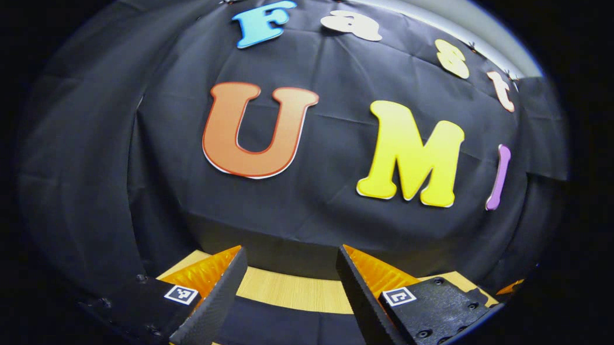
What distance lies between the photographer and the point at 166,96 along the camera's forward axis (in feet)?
1.39

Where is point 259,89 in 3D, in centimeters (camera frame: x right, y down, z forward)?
(-12.9, -26.6, 46.2)

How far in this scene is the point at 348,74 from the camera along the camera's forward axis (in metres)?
0.46

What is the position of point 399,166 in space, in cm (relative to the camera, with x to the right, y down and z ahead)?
(25.1, -2.0, 46.0)

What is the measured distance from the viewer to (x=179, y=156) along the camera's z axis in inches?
17.62

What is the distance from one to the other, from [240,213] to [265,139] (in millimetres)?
230

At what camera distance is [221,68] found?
0.47m

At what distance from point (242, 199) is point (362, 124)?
1.255 ft

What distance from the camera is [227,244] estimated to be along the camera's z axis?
0.48m

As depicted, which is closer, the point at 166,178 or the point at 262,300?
the point at 262,300

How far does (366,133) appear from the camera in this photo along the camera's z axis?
0.46 meters

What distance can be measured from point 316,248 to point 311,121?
1.253 feet

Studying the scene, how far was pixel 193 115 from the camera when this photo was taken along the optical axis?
0.46 m

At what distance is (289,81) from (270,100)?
8.5 centimetres

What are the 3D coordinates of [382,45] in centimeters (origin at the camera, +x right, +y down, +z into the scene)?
(26.2, -48.5, 45.5)

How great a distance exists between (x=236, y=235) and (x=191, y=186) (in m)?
0.20

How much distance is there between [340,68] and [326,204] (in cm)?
44.1

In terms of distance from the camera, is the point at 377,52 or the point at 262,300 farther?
the point at 377,52

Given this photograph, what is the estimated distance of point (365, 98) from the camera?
456 millimetres

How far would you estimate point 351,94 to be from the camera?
458mm
